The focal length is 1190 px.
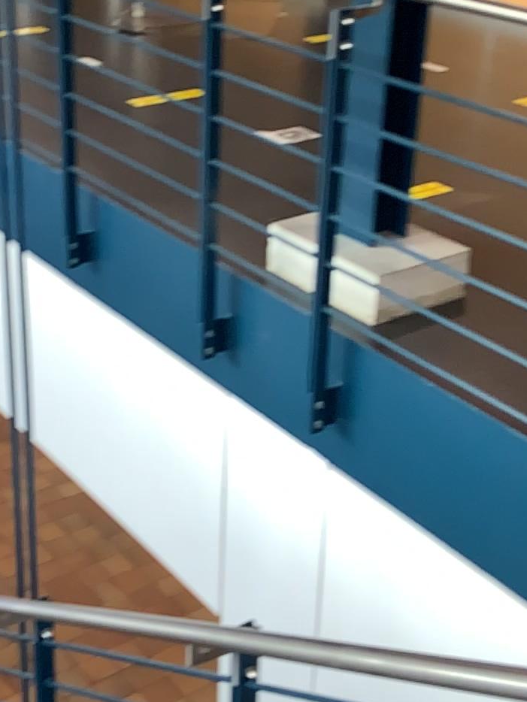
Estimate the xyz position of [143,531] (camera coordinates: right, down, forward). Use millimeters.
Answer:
(-461, 693, 4611)

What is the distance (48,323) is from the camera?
4626 millimetres

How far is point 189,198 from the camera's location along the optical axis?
142 inches

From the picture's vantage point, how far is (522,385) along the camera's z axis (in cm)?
312

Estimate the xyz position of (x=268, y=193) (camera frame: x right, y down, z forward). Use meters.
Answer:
(0.01, -0.44, 3.27)

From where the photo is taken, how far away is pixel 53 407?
15.4 feet

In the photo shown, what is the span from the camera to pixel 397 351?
326 centimetres

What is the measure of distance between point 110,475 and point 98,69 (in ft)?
5.38

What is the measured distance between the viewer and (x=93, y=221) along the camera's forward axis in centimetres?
429

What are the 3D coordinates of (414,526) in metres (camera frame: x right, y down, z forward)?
(0.41, 0.47, 3.28)

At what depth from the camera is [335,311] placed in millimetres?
3314

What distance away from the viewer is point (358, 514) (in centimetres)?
348

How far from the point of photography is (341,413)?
3375mm
